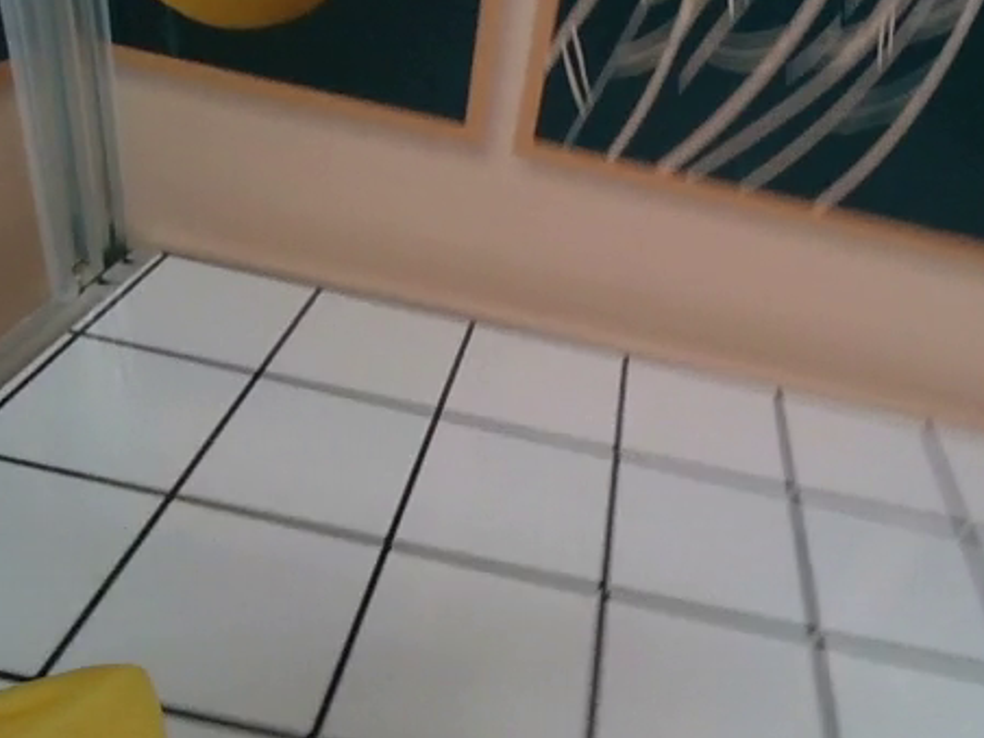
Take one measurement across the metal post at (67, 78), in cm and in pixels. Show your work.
True size ≈ 5.2 cm
Edges: (16, 88), (112, 71)
Size in the image = √((112 - 16)² + (88 - 71)²) = 97 px
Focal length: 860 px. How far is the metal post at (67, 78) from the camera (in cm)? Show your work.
Depth = focal length · true size / size in the image = 860 · 5.2 / 97 = 46.1 cm
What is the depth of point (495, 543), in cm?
40.0
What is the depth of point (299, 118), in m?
0.518
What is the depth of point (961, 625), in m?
0.415
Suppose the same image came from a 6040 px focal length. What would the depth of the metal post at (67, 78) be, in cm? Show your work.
Depth = focal length · true size / size in the image = 6040 · 5.2 / 97 = 323.8 cm
